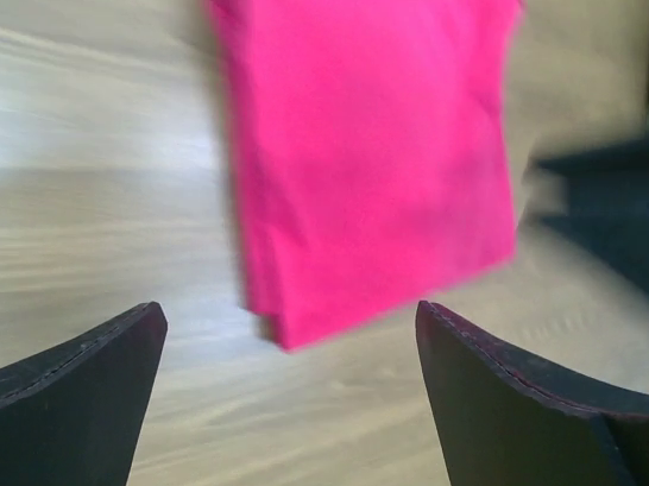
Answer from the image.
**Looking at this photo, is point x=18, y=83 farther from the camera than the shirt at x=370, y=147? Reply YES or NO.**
NO

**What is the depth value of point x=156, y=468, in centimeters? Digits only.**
25.5

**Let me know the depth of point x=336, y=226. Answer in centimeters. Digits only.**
28.2

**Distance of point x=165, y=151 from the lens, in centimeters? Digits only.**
24.0

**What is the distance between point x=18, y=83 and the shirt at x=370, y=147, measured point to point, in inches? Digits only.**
7.4

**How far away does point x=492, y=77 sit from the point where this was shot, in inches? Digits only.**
13.6

